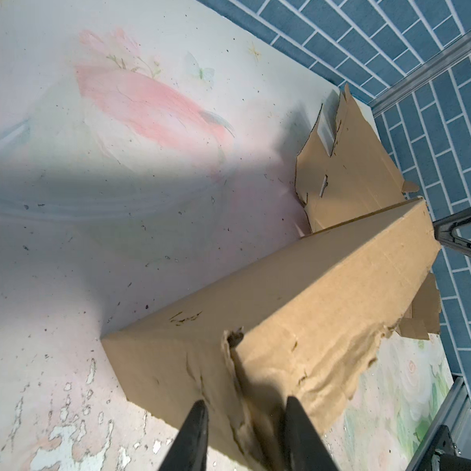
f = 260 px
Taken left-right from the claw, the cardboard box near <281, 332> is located 1.5 cm right.
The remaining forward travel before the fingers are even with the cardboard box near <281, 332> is 1.6 cm.
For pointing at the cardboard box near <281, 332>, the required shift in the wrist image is up.
